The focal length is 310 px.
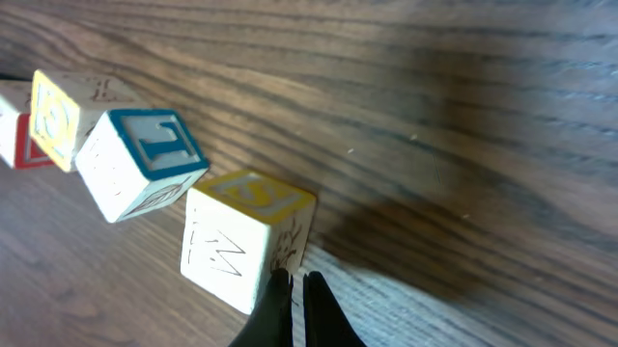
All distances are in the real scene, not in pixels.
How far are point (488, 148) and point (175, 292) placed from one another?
0.15 meters

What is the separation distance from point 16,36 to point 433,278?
24.2 cm

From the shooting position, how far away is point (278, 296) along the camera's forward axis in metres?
0.07

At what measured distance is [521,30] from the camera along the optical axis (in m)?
0.07

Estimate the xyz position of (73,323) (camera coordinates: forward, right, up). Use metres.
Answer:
(0.211, -0.158, -0.103)

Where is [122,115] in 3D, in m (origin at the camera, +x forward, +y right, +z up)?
(0.108, -0.064, 0.020)

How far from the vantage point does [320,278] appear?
0.09 metres

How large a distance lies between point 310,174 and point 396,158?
1.15 inches

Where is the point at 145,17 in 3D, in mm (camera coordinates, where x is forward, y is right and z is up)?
(128, -66, 64)

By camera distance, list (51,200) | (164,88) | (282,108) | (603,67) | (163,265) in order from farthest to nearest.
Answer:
(51,200) → (163,265) → (164,88) → (282,108) → (603,67)

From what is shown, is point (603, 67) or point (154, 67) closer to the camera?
point (603, 67)

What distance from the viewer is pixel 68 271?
201mm

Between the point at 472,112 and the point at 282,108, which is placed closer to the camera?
the point at 472,112

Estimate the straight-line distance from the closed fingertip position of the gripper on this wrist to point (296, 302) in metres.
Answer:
0.03

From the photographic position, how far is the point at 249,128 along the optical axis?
0.376 ft

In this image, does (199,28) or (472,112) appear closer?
(472,112)

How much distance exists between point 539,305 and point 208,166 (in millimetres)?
116

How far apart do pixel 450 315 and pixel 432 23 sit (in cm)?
8.4

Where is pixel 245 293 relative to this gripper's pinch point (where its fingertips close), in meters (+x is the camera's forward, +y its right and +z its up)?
(-0.009, -0.017, 0.001)

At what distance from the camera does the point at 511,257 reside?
3.30 inches

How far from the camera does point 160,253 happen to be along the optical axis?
15.2 centimetres

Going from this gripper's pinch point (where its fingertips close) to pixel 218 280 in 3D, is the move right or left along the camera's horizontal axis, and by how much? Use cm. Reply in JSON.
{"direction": "left", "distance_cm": 2.5}

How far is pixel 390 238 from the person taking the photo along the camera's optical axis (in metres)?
0.10

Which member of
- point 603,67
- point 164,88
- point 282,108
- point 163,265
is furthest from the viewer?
point 163,265

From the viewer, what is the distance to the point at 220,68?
0.12m

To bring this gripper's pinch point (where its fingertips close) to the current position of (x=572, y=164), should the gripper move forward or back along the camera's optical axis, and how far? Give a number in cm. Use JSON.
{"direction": "back", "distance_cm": 2.1}

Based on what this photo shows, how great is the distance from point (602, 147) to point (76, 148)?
0.529 ft
